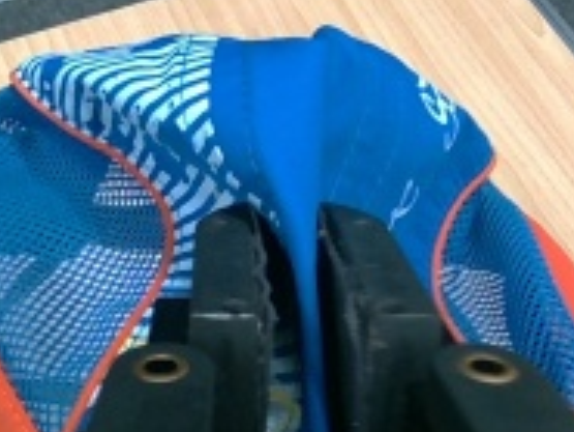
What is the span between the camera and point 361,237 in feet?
0.316

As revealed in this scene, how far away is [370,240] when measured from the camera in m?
0.095

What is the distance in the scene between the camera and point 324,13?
0.493 metres

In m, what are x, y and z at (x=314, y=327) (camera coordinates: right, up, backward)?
(0.004, -0.015, -0.094)

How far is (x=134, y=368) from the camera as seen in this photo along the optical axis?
0.070 metres

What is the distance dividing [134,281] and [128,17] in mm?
369

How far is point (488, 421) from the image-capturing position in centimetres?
6.4

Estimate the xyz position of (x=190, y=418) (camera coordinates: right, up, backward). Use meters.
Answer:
(-0.009, -0.019, -0.063)

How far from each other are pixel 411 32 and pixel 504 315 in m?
0.389

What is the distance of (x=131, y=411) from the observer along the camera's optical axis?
6.3 cm

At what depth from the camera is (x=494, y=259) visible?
5.90 inches

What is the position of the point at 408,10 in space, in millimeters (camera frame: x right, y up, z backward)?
(88, 151, -506)

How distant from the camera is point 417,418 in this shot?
0.248ft

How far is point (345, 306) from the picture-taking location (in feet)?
0.274
